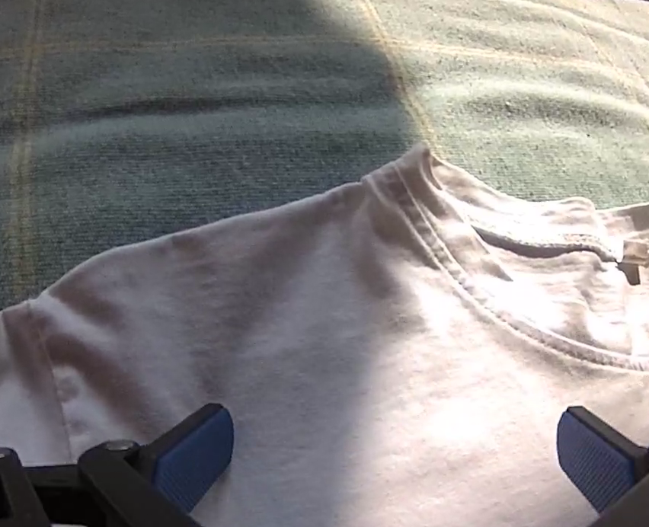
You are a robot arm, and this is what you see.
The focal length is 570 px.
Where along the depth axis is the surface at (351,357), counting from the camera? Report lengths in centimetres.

17.4

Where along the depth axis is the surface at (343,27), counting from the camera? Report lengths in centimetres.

25.3

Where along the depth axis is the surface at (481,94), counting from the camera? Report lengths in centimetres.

25.2

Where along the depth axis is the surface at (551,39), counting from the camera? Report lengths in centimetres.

30.0

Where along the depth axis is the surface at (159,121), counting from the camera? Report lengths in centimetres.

20.2

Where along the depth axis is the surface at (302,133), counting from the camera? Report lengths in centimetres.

21.4

